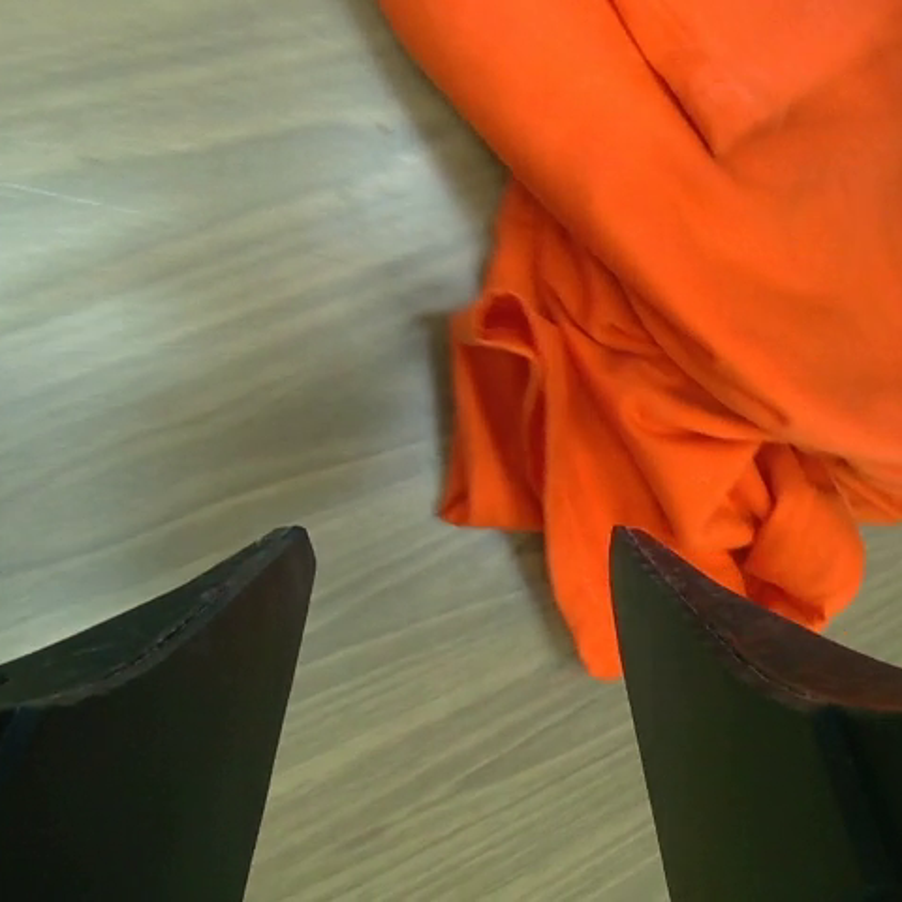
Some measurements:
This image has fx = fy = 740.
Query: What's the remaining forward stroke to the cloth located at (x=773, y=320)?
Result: It's 7.7 cm.
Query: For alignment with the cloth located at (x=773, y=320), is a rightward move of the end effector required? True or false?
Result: true
